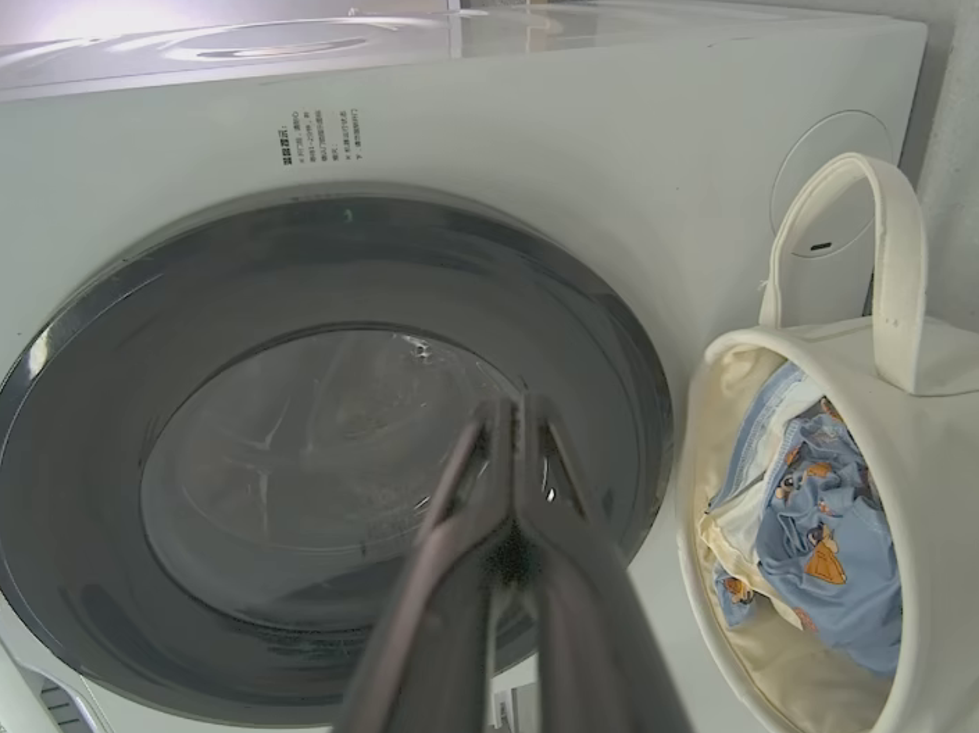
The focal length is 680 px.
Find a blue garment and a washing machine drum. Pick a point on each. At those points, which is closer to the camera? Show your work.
Blue garment: at (826, 551), depth: about 41.7 cm
Washing machine drum: at (239, 396), depth: about 47.5 cm
Comparison: 41.7 < 47.5
Closer to the camera: blue garment
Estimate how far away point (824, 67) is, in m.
0.467
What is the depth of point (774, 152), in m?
0.484
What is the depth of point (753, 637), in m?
0.546
